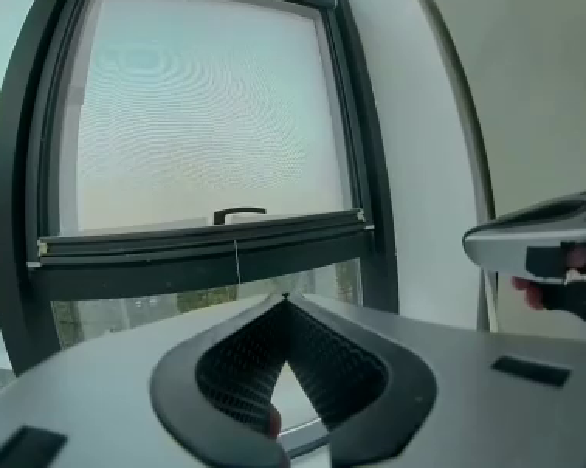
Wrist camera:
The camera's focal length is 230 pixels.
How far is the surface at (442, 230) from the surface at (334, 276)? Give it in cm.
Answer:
34.4 centimetres
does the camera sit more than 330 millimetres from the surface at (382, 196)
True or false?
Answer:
true
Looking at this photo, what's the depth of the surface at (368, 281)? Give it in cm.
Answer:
73.3 centimetres
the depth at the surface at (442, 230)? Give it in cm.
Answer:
51.0 centimetres
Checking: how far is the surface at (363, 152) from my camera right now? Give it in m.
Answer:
0.636 metres
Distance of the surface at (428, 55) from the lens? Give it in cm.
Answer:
41.6 centimetres
